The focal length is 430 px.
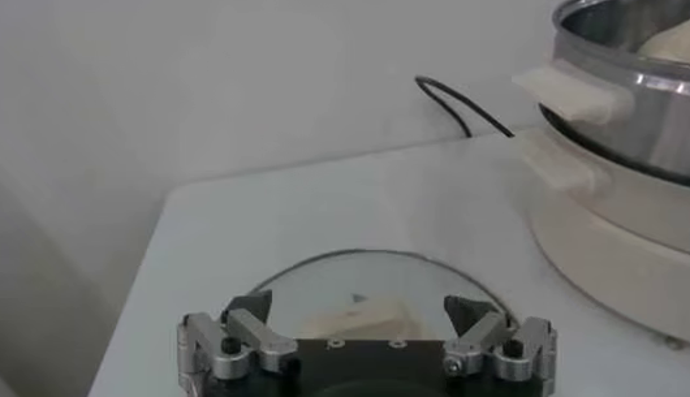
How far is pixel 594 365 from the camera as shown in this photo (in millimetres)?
336

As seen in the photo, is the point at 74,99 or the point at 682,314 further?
the point at 74,99

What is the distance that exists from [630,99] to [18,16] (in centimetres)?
62.1

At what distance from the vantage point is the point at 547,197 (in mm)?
407

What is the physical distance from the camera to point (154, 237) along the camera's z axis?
0.535 m

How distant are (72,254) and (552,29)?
0.775 metres

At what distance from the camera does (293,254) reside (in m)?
0.473

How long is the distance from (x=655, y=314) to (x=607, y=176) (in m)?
0.119

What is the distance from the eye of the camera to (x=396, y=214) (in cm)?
50.9

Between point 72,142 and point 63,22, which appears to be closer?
point 63,22

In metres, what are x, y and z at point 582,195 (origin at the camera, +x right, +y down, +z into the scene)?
(0.188, -0.002, 0.340)

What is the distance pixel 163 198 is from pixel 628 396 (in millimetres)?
593

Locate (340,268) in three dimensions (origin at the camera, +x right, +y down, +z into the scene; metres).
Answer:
(-0.005, 0.072, 0.440)

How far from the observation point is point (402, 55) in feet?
1.833

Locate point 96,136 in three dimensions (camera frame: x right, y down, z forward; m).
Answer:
(-0.338, -0.085, 0.573)

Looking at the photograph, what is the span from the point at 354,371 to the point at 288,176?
1.572 ft

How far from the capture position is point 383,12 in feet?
1.731

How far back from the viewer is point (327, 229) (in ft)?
1.643

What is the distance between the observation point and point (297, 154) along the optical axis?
24.39 inches

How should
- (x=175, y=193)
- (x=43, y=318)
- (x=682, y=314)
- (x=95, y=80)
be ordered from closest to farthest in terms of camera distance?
(x=682, y=314)
(x=95, y=80)
(x=175, y=193)
(x=43, y=318)

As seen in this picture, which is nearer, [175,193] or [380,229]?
[380,229]

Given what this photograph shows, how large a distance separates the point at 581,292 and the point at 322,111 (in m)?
0.377

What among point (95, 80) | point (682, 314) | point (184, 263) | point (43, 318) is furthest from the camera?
point (43, 318)
